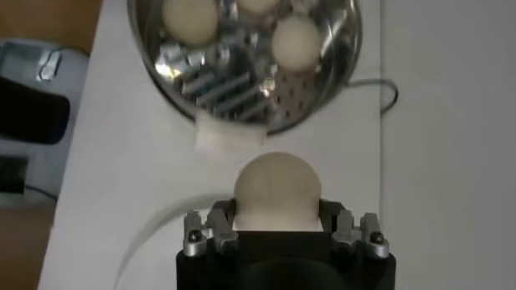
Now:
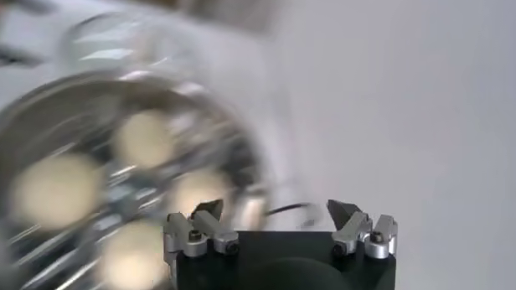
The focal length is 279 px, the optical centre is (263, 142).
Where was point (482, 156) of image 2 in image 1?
out of view
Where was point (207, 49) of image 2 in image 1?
out of view
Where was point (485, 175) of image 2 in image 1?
out of view
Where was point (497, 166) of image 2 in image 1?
out of view
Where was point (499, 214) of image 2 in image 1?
out of view
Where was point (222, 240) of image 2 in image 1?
on the gripper
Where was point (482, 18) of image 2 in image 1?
out of view
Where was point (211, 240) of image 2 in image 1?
on the gripper
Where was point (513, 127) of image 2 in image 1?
out of view
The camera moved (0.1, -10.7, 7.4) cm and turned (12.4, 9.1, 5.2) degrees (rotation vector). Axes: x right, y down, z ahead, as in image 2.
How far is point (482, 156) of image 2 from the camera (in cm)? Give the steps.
Match in image 1: out of view, so can't triangulate
Depth ~ 33.0 cm
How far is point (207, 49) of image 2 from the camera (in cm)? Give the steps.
Match in image 1: out of view, so can't triangulate
Depth ~ 61.8 cm
